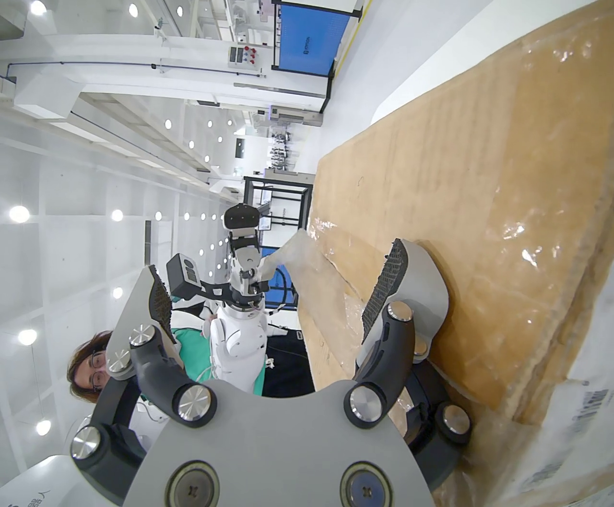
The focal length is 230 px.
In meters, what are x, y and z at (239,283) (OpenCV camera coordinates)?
(-0.089, 0.054, 0.363)

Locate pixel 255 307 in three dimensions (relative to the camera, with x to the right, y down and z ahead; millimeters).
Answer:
(-68, 97, 390)

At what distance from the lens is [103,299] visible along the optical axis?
383.6 centimetres

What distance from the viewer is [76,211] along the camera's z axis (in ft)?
10.739

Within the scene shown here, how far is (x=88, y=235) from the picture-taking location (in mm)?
3494

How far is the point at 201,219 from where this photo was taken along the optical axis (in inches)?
251.37

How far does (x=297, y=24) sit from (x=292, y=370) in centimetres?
376.7

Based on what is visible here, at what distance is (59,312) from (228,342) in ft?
13.777

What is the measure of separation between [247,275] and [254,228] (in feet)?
0.255

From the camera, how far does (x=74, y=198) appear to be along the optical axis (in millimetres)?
3226

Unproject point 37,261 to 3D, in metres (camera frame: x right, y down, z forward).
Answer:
(-3.287, 0.144, 2.790)

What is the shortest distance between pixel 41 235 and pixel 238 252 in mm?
4017

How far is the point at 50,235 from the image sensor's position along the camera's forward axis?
2.922m

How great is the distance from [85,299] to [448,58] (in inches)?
190.08

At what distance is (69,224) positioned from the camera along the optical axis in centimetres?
318.1

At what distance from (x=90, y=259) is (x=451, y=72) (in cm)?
473.7

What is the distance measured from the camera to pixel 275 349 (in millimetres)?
957

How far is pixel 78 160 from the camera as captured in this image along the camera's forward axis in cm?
322.2
